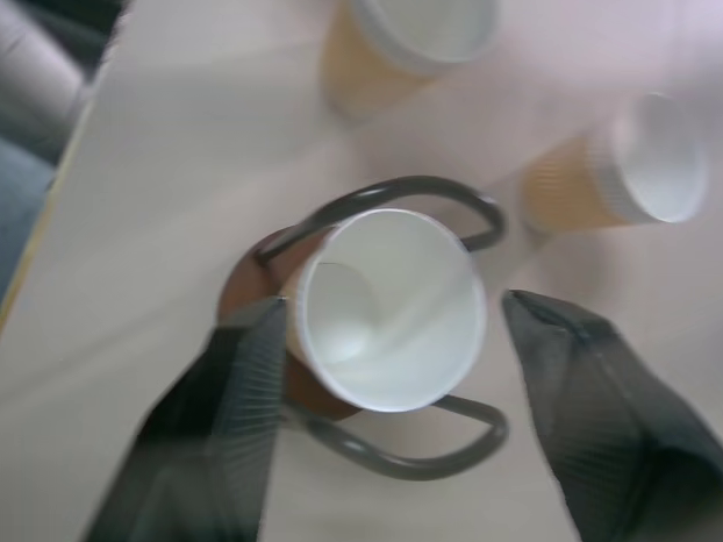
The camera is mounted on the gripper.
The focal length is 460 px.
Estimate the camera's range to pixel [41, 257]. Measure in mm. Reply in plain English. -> The camera sees pixel [41, 257] at a depth of 204 millimetres.
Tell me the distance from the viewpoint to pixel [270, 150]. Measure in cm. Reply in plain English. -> In this image, the depth of pixel [270, 150] is roughly 25.1 centimetres.
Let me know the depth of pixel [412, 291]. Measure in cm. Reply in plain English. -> Measured from the camera, pixel [412, 291] is 22.7 centimetres away.
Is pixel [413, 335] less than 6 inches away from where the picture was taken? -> nope
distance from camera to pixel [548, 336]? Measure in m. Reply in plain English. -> The distance between the lens and pixel [548, 336] is 0.080 metres.
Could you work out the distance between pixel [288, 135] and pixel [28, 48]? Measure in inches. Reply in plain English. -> Measured point to point, pixel [288, 135] and pixel [28, 48] are 9.1 inches apart.
